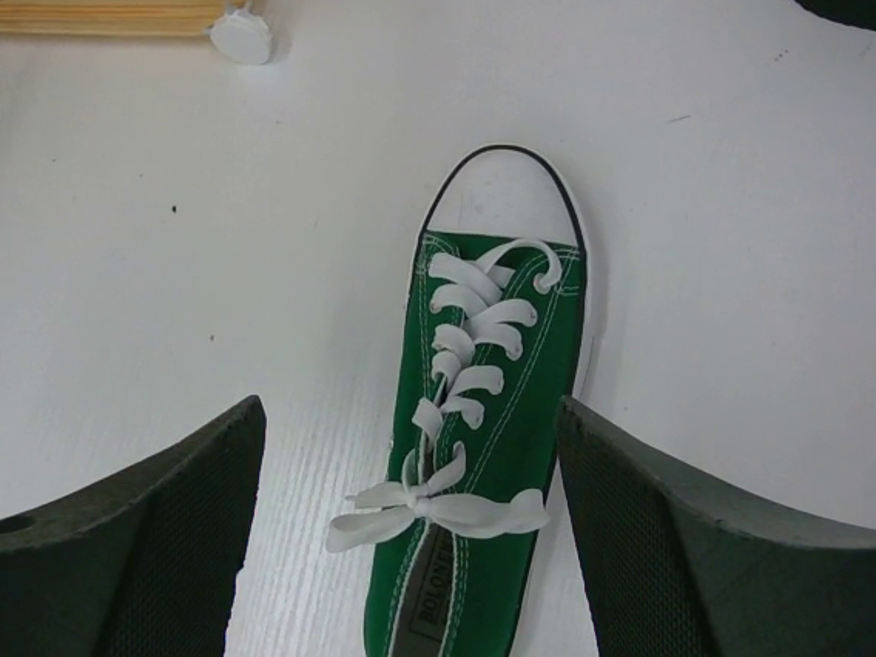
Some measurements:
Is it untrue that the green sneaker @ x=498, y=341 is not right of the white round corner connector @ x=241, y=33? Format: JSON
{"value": "yes"}
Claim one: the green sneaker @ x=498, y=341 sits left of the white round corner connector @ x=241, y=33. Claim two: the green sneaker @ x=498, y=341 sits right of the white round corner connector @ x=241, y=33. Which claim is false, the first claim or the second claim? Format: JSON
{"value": "the first claim"}
